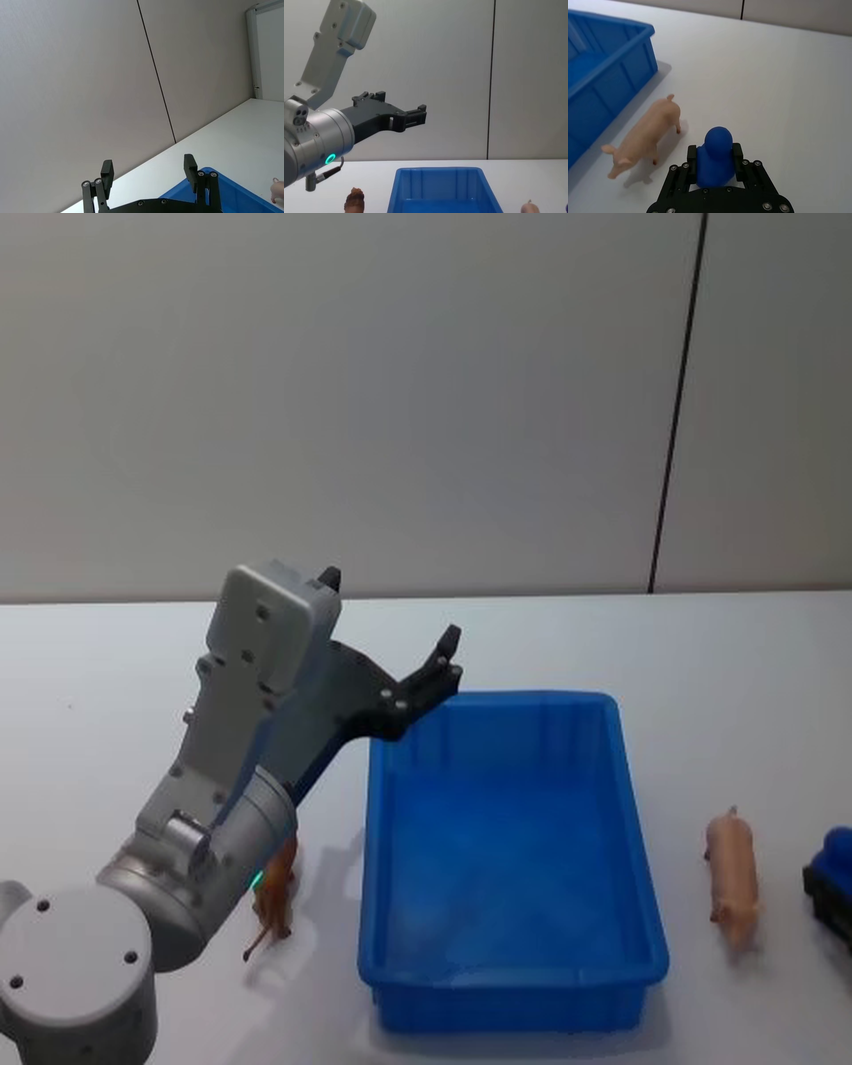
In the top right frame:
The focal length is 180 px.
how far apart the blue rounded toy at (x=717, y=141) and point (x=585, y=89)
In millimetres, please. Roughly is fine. Approximately 138 millimetres.
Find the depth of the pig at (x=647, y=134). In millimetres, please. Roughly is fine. Looks like 161 millimetres.
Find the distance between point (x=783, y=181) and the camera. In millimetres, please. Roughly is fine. Close to 176 millimetres.
